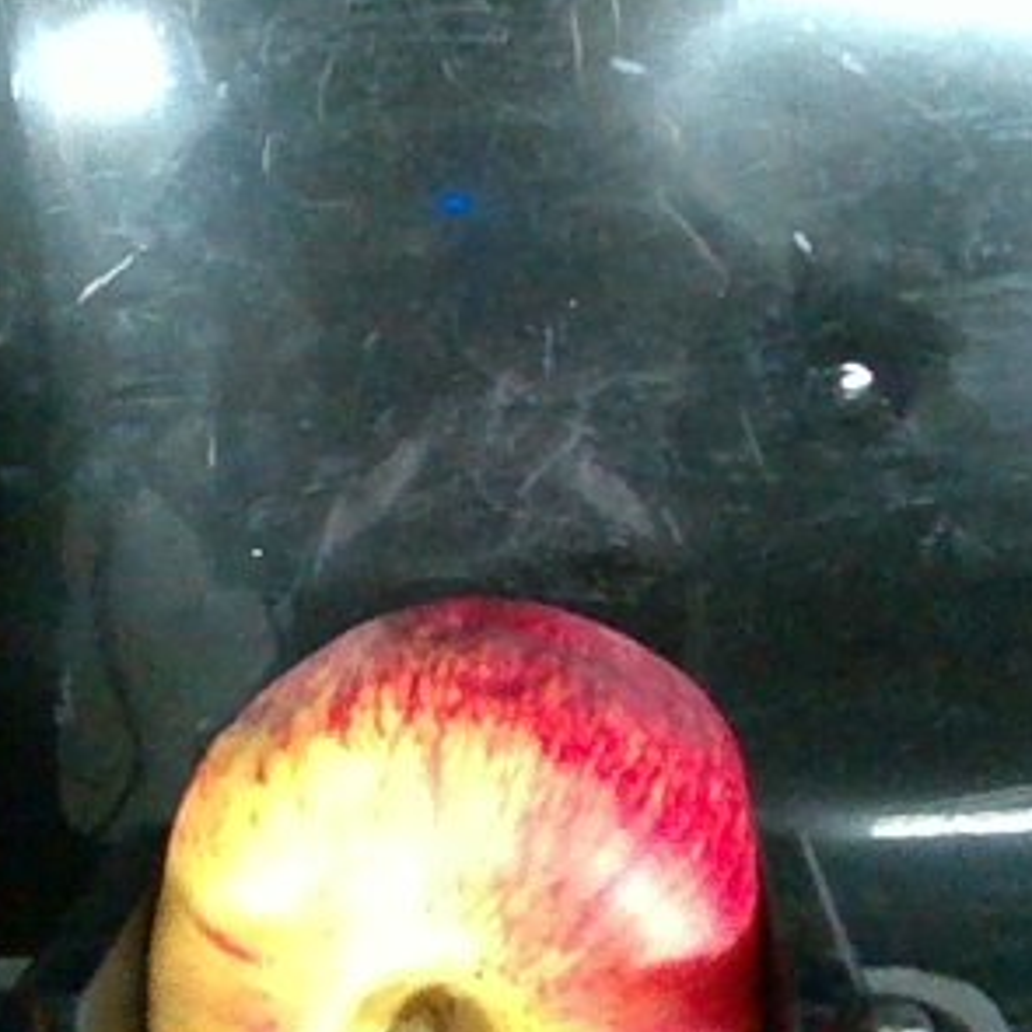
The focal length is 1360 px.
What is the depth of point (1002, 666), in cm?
20.4
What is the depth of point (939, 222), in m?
0.191
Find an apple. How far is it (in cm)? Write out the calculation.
Location: (460, 939)
Opposite edges: (155, 923), (760, 923)
Size in pixels = 760 - 155 = 605 px
True size ~ 6.1 cm
Distance from the camera = focal length * true size / size in pixels = 1360 * 6.1 / 605 = 13.7 cm
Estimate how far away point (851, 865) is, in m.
0.211
